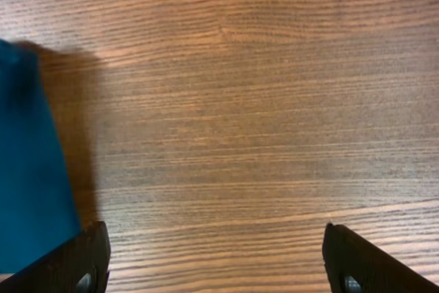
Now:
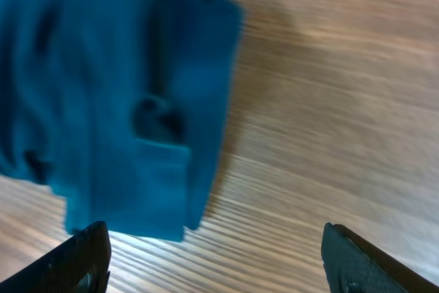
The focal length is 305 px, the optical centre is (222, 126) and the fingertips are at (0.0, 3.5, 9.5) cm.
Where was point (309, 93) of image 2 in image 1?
[136, 107]
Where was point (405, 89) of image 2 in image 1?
[213, 75]
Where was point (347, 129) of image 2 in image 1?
[184, 127]
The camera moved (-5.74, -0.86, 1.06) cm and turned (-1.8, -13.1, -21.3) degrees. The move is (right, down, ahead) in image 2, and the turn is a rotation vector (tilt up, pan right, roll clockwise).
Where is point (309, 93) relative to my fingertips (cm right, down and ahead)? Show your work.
Match in image 1: (136, 107)
Lens distortion: small
Without the rotation = (136, 107) rotated by (1.8, 13.1, 21.3) degrees = (220, 82)
Disparity in x = 220 - 309 = -89 px
Pixels from centre = 220 - 222 = -2 px
Depth = (focal length * move right - pixels from centre * move ahead) / disparity = (305 * (-5.74) - (-2) * 1.06) / (-89) = (-1750.7 - (-2.12)) / (-89) = -1748.58 / (-89) = 19.6 cm
Right of the camera = (x - centre x) * depth / focal length = (309 - 222) * 19.6 / 305 = 5.6 cm
Down from the camera = (y - centre y) * depth / focal length = (93 - 126) * 19.6 / 305 = -2.1 cm
Offset = (right, down, depth) - fingertips = (5.6, -2.1, 19.6) - (0.0, 3.5, 9.5) = (5.6, -5.6, 10.1) cm
Is that point where the fingertips would close? no
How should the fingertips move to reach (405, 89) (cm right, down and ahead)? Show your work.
Match in image 1: (213, 75)
Lens distortion: small
Without the rotation = (213, 75) rotated by (1.8, 13.1, 21.3) degrees = (304, 77)
Disparity in x = 304 - 405 = -101 px
Pixels from centre = 304 - 222 = 82 px
Depth = (focal length * move right - pixels from centre * move ahead) / disparity = (305 * (-5.74) - 82 * 1.06) / (-101) = (-1750.7 - 86.92) / (-101) = -1837.62 / (-101) = 18.2 cm
Right of the camera ~ 11.1 cm
Down from the camera ~ -2.2 cm
Offset = (right, down, depth) - fingertips = (11.1, -2.2, 18.2) - (0.0, 3.5, 9.5) = (11.1, -5.7, 8.7) cm
Is that point where the fingertips would close? no
